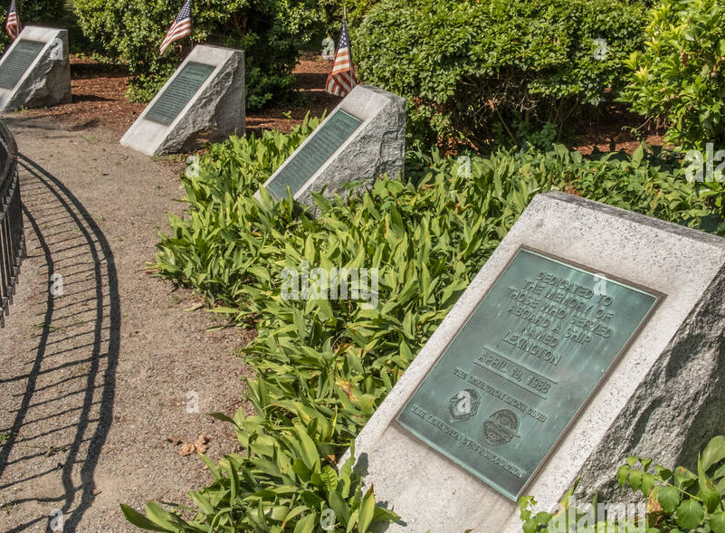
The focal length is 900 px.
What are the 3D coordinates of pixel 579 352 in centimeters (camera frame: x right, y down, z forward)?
(96, 38, 401)

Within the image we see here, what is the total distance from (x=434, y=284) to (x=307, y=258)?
44.1 inches

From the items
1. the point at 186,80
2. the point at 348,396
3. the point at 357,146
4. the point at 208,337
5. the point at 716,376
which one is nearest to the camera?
the point at 716,376

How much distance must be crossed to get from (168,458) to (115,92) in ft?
37.8

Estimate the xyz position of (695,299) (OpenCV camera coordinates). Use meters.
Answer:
(1.39, 0.14, 3.82)

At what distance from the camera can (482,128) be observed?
9800 millimetres

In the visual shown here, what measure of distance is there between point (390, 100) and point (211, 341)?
2758 mm

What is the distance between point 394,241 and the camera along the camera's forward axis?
6.25m

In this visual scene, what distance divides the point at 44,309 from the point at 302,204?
226cm

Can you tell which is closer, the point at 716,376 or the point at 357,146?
the point at 716,376

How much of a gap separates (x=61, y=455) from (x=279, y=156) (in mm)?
4723

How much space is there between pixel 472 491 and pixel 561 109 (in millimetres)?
6367

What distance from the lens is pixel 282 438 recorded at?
4.58 m

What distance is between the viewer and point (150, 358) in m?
6.19

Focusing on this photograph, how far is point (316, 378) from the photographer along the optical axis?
5.28 m

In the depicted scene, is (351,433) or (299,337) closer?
(351,433)

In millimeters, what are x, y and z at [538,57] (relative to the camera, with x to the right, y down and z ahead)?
(1626, -1934, 8615)

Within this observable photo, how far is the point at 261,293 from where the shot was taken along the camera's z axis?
641 centimetres

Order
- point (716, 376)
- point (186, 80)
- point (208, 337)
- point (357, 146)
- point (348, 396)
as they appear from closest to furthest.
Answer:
point (716, 376), point (348, 396), point (208, 337), point (357, 146), point (186, 80)

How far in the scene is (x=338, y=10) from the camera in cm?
1651

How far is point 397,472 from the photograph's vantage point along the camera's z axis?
13.7ft

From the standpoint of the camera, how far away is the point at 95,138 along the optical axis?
1214 centimetres

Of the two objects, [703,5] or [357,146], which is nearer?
[703,5]
